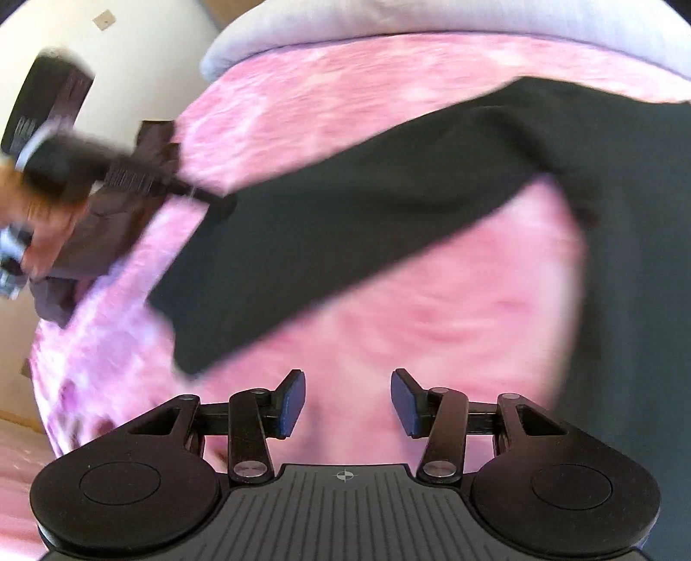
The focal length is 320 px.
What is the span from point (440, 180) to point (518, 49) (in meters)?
0.243

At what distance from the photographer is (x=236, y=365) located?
206 mm

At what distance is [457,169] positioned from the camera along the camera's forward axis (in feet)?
0.645

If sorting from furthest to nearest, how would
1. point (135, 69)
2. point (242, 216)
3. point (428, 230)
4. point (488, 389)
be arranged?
point (135, 69)
point (242, 216)
point (428, 230)
point (488, 389)

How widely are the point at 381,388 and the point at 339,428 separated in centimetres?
3.0

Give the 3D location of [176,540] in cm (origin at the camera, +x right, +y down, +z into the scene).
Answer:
(-2.5, 3.9, 3.7)

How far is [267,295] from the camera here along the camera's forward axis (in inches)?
8.62

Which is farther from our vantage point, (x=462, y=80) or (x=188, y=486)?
(x=462, y=80)

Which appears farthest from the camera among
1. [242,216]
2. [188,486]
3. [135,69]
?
[135,69]

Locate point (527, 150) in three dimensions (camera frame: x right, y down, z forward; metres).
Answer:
(0.138, -0.105, 0.183)

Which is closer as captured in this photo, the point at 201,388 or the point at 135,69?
the point at 201,388

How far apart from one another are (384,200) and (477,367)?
4.88 inches

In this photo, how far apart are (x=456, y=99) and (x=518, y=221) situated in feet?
0.475

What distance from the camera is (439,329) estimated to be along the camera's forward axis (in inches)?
6.38

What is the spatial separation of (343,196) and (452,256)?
0.092m

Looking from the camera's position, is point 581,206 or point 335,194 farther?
point 335,194

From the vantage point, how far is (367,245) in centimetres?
20.3

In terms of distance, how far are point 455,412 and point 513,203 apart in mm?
152

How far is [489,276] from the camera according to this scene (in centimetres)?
16.0

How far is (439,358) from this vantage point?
6.12 inches

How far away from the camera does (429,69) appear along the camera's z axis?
0.889 ft

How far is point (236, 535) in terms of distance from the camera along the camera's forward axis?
4.0cm

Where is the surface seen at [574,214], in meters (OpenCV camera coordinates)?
(0.147, -0.052, 0.154)
